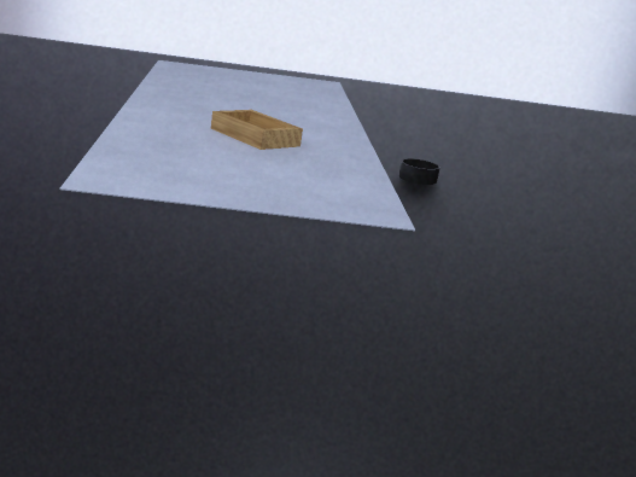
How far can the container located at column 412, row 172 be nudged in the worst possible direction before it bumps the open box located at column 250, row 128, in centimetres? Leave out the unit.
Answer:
10.0
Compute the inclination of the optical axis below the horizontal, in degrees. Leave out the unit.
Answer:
19
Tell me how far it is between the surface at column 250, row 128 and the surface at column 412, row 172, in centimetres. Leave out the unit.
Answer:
15.0
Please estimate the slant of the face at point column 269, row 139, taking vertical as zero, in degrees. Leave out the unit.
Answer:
0
